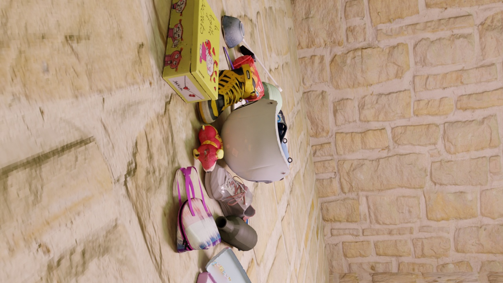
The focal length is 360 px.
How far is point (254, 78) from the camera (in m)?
1.196
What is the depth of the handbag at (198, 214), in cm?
74.6
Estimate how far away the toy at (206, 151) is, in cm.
86.5
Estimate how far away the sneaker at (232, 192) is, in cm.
94.5
